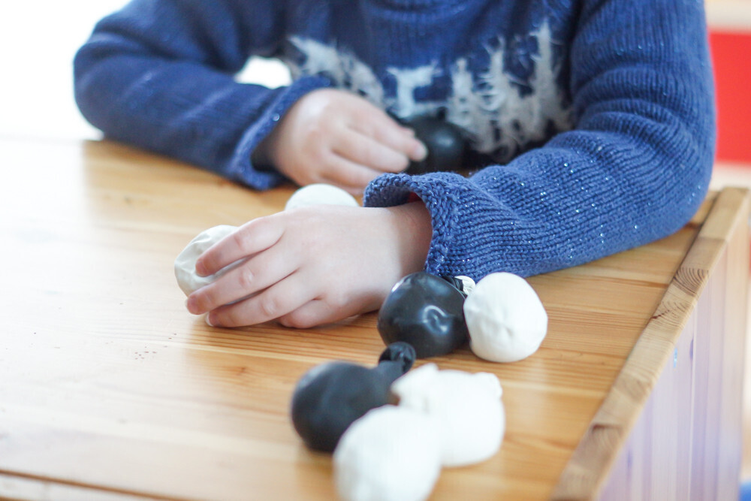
The distance from the camera to the black clay ball located at column 344, row 395 is 469mm.
The distance from the camera to the spot at pixel column 34, row 238 is 670mm.
The distance from the camera to the lump of white clay located at column 457, row 410 is 463mm.
The distance from the camera to the spot at pixel column 216, row 402 is 500mm.
The distance from the camera to the spot at pixel column 396, row 324 is 522mm.
The distance from the camera to the spot at pixel column 93, row 411 is 494mm.
